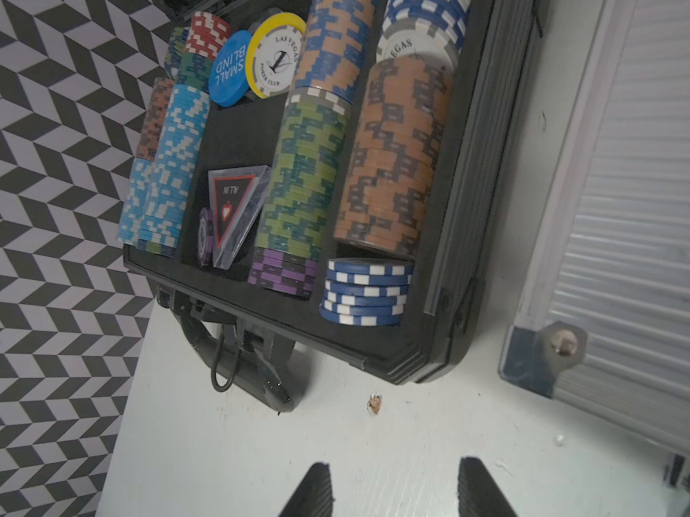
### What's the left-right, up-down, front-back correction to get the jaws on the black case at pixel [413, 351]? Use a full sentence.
The end effector reaches the black case at pixel [413, 351] with its fingertips after moving 0.6 in to the right, 0.5 in up and 1.3 in forward.

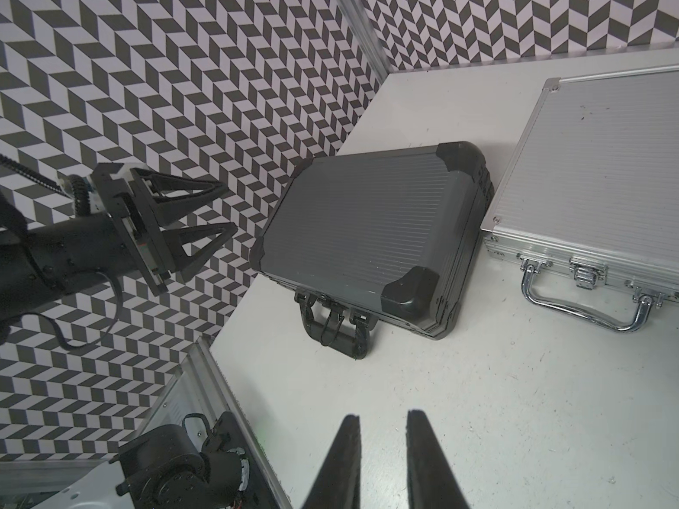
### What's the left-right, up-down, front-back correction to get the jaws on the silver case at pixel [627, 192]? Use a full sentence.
The end effector reaches the silver case at pixel [627, 192] with its fingertips after moving 9.1 in to the right, 0.9 in up and 7.3 in forward.

